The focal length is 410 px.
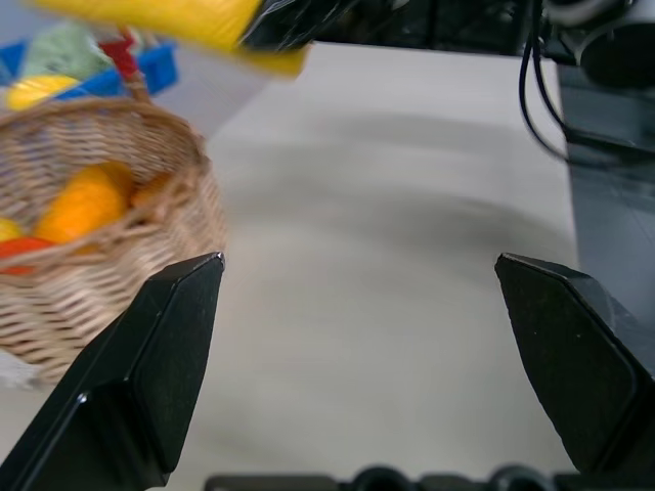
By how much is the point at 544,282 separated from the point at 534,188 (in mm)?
336

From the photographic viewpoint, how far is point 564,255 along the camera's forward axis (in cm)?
31.3

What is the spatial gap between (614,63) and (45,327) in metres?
0.365

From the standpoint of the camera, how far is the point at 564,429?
0.075m

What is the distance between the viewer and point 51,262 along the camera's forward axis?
0.191 meters

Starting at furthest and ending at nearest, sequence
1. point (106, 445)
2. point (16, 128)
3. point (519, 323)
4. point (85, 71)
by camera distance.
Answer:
point (85, 71), point (16, 128), point (519, 323), point (106, 445)

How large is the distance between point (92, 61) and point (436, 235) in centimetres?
46.7

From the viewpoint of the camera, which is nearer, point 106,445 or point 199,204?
point 106,445

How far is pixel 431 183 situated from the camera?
15.26 inches

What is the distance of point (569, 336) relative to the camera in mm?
72

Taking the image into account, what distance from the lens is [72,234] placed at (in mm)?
276

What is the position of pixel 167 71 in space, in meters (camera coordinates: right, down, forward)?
(-0.227, -0.253, 0.575)

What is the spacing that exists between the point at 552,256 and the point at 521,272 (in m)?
0.259

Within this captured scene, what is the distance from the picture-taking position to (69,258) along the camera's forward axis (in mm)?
195

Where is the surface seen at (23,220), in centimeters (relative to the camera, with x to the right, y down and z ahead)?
(-24.7, -2.2, 32.6)

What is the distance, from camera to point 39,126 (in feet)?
1.003

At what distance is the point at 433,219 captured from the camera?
0.350 meters

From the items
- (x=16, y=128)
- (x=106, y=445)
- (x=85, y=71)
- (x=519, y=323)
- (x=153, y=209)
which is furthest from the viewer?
(x=85, y=71)

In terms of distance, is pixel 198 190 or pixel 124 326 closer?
pixel 124 326

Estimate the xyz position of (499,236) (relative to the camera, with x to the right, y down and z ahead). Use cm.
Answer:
(14.3, -0.9, 33.2)

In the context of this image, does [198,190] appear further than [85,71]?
No

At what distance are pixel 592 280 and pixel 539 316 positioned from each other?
1.2 cm
